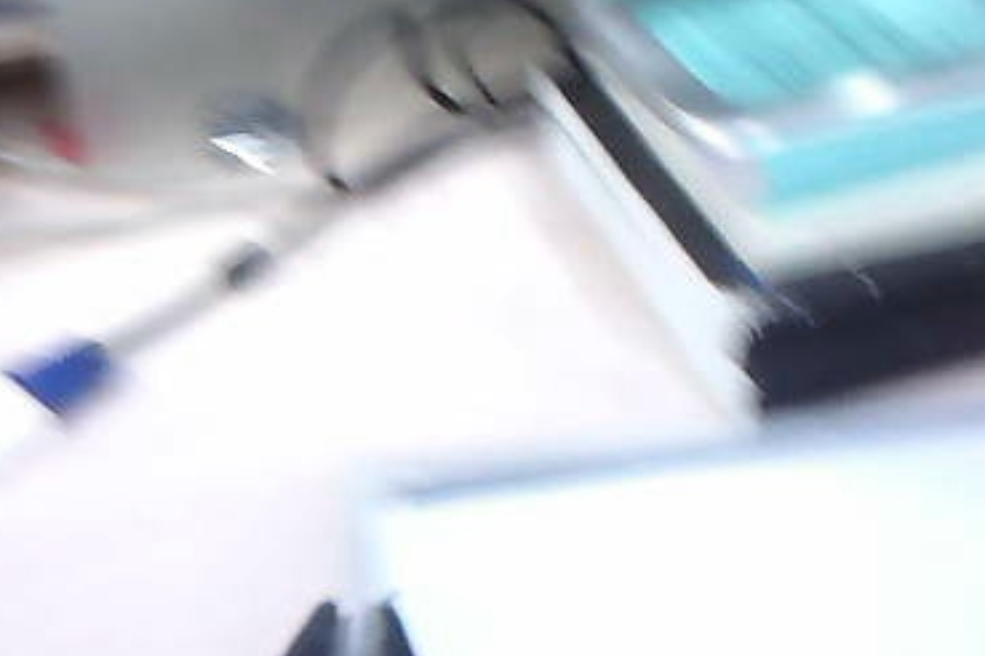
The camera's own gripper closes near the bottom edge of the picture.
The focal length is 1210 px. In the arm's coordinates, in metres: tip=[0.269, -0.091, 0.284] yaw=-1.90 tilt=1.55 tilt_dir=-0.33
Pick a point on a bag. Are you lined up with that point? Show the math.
Bag: pixel (852, 609)
Where the gripper would land if it went straight down: below the picture
Error right in the picture ≈ 0.114 m
Error up in the picture ≈ 0.207 m
Picture right, in the arm's axes = (cos(yaw), sin(yaw)) = (cos(-1.90), sin(-1.90)) = (-0.323, -0.946)
Picture up, in the arm's axes = (-sin(yaw), cos(yaw)) = (0.946, -0.323)
Move = error right × picture right + error up × picture up = 0.114 × (-0.323, -0.946) + 0.207 × (0.946, -0.323) = (0.159, -0.175) m
Target = tip + move = (0.269, -0.091) + (0.159, -0.175) = (0.428, -0.266) m
Length of the move = √(0.159² + (-0.175)²) = 0.236 m
Lined up (within 0.02 m)? 0.236 ≥ 0.02, so no
